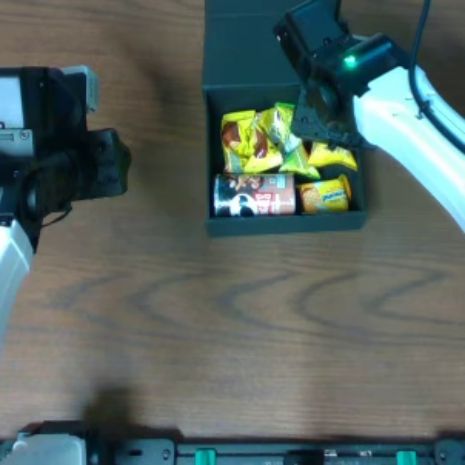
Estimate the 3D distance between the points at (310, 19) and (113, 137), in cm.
22.0
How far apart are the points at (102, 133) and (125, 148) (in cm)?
8.4
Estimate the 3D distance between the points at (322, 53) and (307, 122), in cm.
13.3
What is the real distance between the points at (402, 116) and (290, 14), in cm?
18.0
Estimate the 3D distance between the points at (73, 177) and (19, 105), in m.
0.100
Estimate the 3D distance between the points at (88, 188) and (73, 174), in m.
0.048
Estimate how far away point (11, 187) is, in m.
0.511
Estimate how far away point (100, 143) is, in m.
0.680
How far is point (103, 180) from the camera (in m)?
0.686
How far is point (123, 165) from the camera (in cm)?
75.2
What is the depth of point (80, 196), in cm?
69.4
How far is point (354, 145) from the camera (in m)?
0.785
